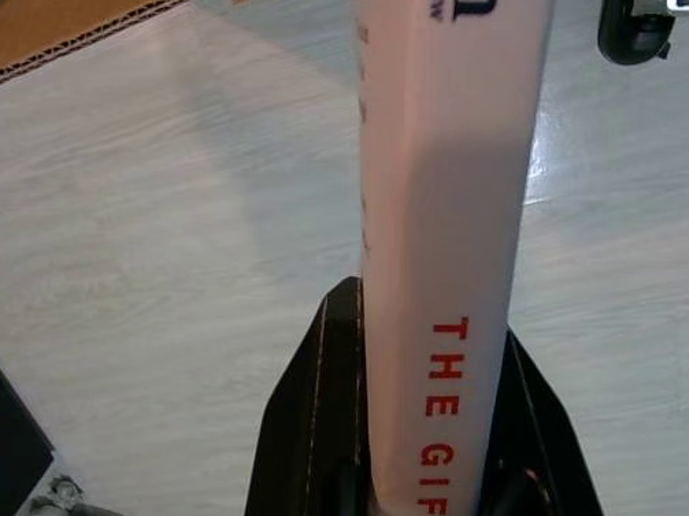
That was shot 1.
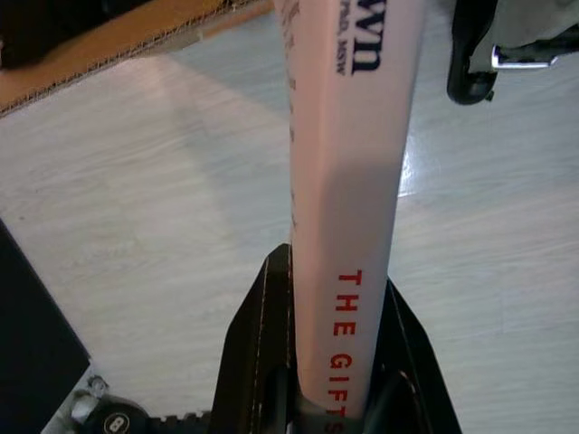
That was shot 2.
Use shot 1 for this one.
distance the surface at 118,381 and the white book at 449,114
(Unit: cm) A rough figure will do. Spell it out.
Eighty-five centimetres.
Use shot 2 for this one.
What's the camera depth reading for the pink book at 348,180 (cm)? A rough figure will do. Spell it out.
Six centimetres.
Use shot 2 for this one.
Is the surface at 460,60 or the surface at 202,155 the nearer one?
The surface at 460,60.
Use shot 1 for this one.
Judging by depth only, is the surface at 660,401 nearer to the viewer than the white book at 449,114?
Nope.
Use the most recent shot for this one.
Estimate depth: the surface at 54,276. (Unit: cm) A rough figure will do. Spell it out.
Seventy-eight centimetres.
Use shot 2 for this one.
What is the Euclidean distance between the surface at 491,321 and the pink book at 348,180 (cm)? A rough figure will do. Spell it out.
Seventy-seven centimetres.
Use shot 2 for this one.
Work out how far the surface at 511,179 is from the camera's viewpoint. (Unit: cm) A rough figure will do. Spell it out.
Fifty-nine centimetres.
